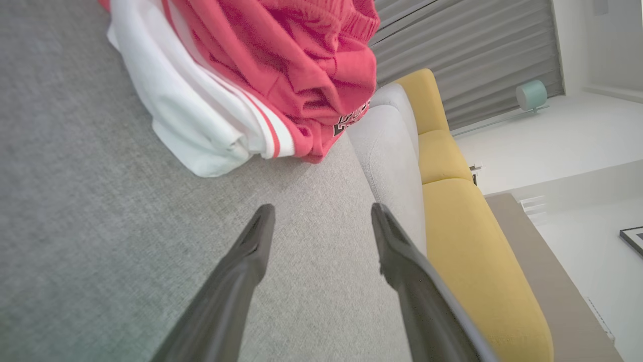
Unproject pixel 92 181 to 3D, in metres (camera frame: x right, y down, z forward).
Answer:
(-0.102, -0.005, 0.105)

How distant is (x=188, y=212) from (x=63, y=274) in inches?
2.41

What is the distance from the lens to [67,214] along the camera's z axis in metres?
0.095

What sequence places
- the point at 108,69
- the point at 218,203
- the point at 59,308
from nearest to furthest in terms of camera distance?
the point at 59,308 → the point at 108,69 → the point at 218,203

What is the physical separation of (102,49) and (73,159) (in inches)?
2.43

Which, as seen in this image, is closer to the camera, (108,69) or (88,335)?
(88,335)

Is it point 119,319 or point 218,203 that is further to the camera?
point 218,203

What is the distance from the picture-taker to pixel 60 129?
0.324 ft

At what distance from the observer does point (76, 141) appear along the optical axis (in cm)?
10.3

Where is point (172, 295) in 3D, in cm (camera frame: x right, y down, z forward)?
(-7.7, 5.3, 12.4)

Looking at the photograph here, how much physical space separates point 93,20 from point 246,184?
122 mm

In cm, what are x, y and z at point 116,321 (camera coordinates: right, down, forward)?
(-8.9, 5.6, 10.2)

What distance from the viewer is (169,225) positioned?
0.132 metres

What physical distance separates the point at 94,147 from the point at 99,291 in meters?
0.064

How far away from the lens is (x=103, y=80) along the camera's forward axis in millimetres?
117

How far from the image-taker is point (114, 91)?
0.121 m

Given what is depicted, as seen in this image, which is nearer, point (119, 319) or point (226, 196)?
point (119, 319)

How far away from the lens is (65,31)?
0.106 m

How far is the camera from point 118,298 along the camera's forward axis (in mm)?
104

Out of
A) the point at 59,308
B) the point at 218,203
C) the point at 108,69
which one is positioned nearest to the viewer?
the point at 59,308

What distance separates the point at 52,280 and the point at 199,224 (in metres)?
0.068

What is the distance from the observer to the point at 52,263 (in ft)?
0.289

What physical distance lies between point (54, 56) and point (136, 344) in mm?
134
